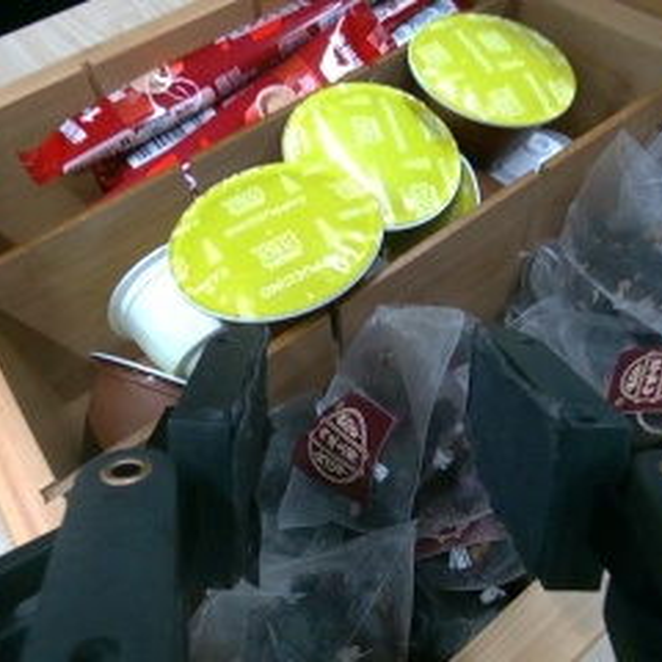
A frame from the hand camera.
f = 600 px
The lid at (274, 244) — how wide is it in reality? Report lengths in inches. Approximately 2.1in.
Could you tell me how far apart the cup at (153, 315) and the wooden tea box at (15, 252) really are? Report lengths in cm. Approximately 3.9cm.
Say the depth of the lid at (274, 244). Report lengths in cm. Approximately 14.1cm.
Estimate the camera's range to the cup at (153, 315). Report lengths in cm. Approximately 17.2cm.
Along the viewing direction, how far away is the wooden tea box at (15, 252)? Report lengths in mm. Approximately 158mm.
